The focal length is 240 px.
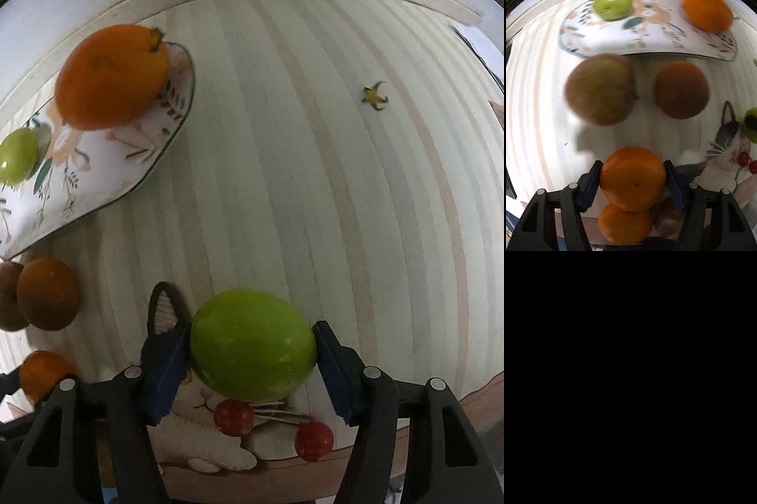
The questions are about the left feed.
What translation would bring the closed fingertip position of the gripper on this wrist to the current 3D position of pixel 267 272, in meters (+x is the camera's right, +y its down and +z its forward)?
(0.008, -0.031, 0.009)

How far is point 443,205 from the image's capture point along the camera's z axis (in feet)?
0.412

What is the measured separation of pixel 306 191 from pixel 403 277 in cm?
8.1

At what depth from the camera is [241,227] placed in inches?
5.48

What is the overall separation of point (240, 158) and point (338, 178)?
0.200 feet

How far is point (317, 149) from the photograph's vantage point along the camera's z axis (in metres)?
0.136

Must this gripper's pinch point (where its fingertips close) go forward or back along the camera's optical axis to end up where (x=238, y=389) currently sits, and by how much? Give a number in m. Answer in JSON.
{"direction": "back", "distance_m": 0.039}

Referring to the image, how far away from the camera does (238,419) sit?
0.117m

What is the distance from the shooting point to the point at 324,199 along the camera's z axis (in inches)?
5.31

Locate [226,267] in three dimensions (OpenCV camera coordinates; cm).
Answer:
(-1.5, 0.9, 13.9)

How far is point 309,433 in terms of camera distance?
114mm

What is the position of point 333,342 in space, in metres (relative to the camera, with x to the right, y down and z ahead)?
(0.035, 0.038, 0.092)

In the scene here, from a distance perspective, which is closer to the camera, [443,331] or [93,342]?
[443,331]

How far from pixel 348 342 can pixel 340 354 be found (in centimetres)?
5.4

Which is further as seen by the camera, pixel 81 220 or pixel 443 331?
pixel 81 220

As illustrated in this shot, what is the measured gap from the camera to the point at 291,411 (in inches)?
5.16

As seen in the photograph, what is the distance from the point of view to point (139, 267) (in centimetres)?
14.5

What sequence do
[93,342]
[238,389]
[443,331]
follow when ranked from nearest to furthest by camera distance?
[238,389]
[443,331]
[93,342]

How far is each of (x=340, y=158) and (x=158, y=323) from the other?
0.156 metres

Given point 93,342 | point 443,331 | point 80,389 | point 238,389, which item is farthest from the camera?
point 93,342

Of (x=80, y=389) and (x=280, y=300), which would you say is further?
(x=280, y=300)

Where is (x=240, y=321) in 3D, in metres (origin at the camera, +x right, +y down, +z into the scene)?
(-0.005, 0.027, 0.092)

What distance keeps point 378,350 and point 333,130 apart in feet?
0.472

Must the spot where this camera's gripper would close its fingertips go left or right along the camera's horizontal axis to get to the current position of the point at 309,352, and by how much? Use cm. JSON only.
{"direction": "right", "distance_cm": 2.4}

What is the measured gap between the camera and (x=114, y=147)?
0.146m

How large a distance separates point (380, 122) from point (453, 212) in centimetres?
8.2

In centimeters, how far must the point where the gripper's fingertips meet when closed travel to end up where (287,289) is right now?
3.0
